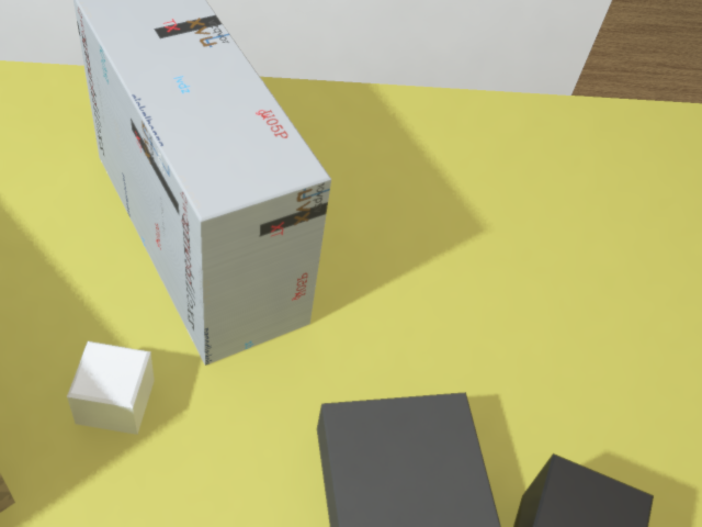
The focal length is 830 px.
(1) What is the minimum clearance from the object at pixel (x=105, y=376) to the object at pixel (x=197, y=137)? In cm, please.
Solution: about 2 cm
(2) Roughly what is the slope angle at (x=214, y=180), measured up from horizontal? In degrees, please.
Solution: about 0 degrees
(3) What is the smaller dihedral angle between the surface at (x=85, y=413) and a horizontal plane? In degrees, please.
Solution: about 90 degrees
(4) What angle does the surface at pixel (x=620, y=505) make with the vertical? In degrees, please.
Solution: about 90 degrees
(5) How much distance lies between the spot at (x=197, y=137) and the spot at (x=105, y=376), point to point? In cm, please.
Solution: about 10 cm
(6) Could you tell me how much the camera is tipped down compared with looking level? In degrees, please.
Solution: about 52 degrees
